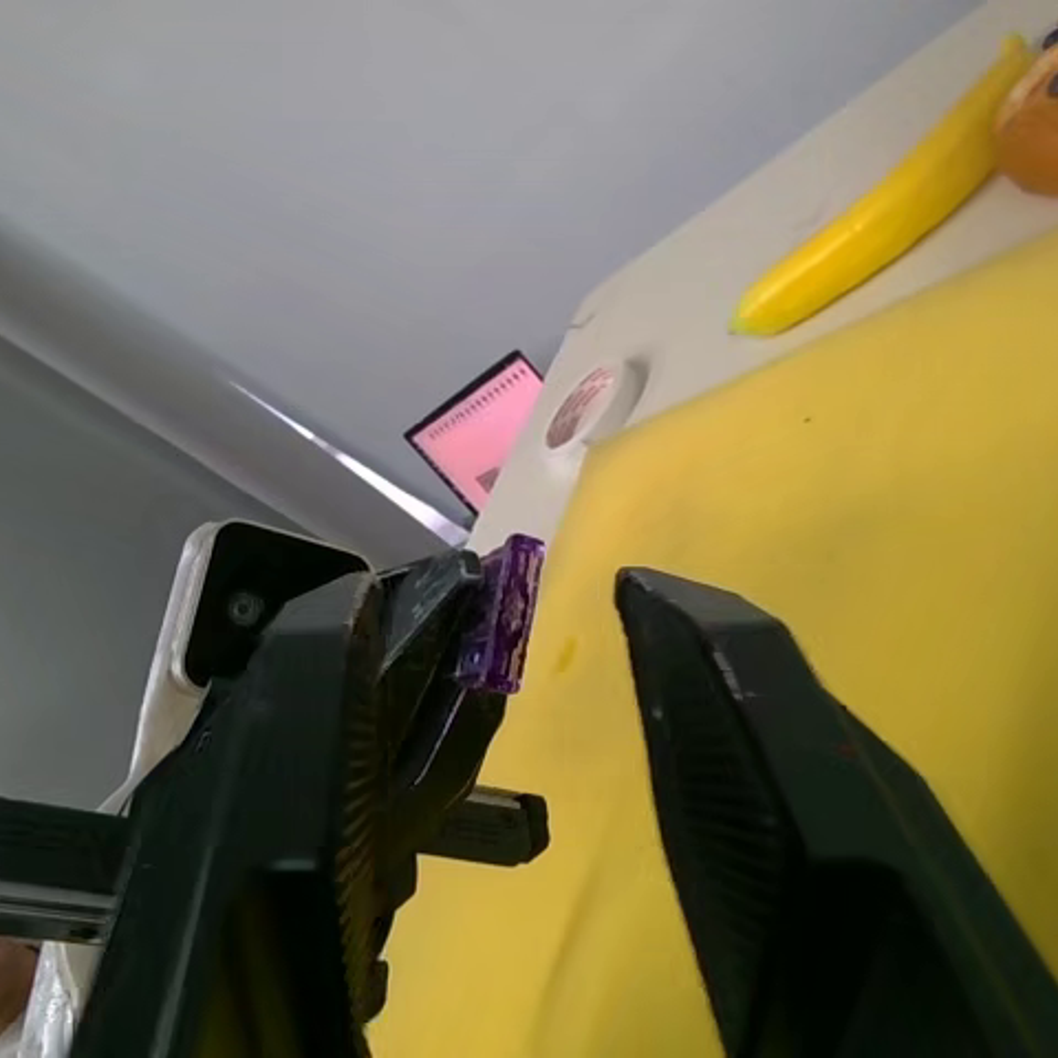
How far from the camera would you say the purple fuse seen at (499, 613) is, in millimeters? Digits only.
113
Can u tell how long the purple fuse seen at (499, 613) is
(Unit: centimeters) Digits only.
2.1
